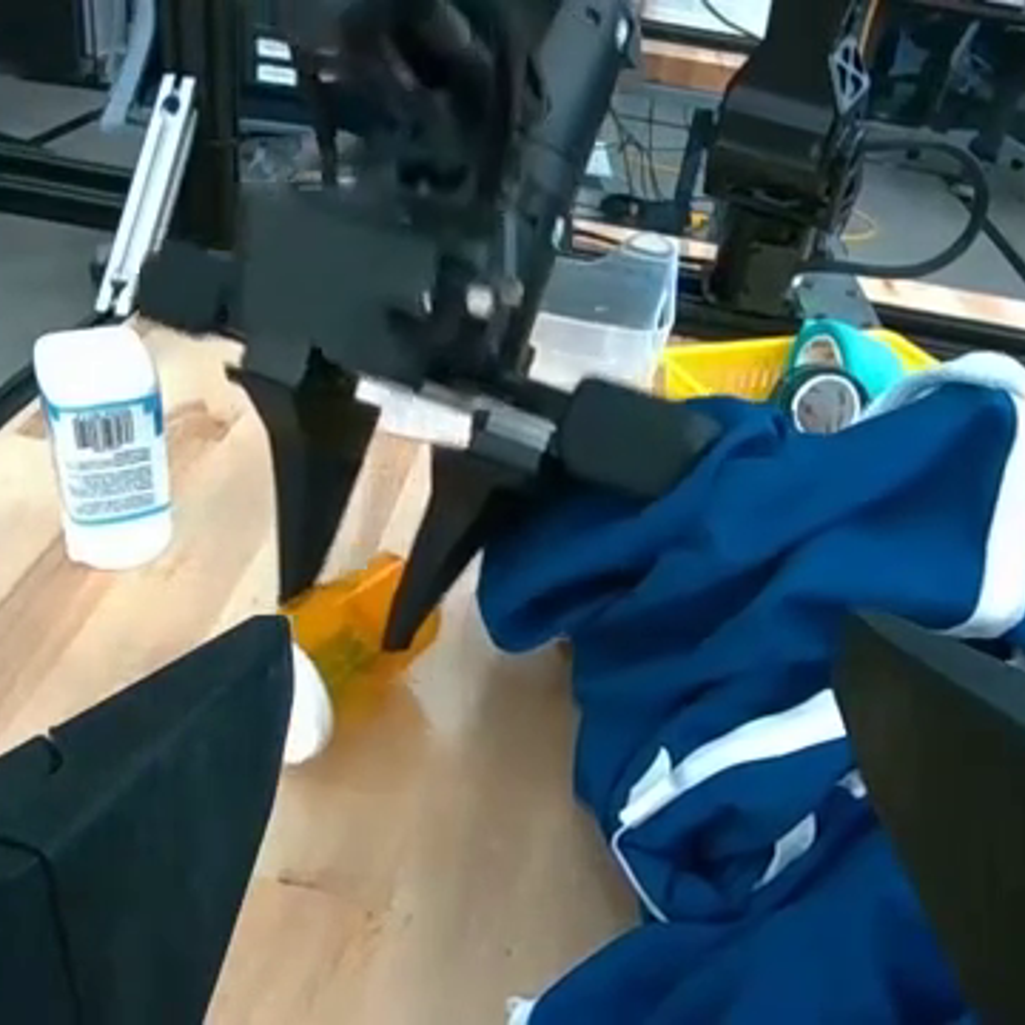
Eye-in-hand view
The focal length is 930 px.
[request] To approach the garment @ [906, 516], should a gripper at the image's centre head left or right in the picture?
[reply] right
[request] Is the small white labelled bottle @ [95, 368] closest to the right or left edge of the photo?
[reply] left
